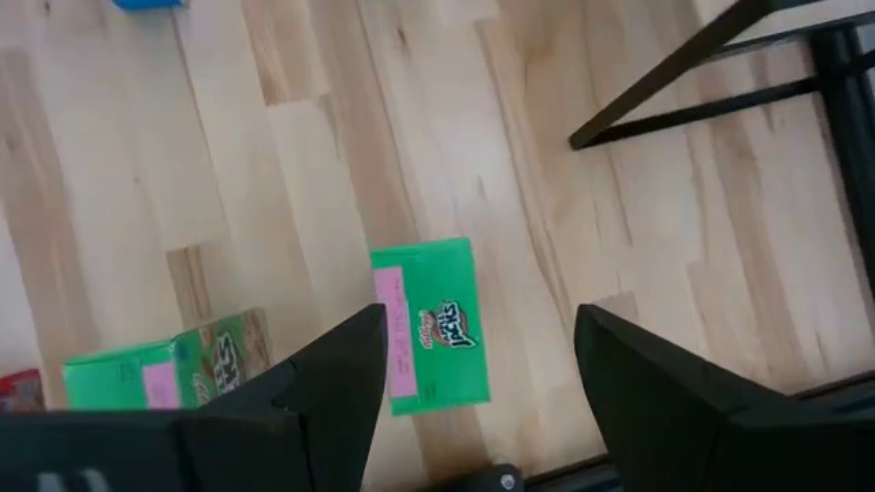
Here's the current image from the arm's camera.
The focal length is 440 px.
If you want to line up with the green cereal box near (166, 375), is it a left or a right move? From what I can see, left.
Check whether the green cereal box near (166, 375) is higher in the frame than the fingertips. No.
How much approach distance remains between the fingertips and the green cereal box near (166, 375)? Still 0.053 m.
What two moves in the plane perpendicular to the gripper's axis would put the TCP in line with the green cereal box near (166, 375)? The gripper should go 0.123 m to the left and 0.055 m down.
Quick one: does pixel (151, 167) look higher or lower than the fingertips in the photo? In the photo, pixel (151, 167) appears higher than the fingertips.
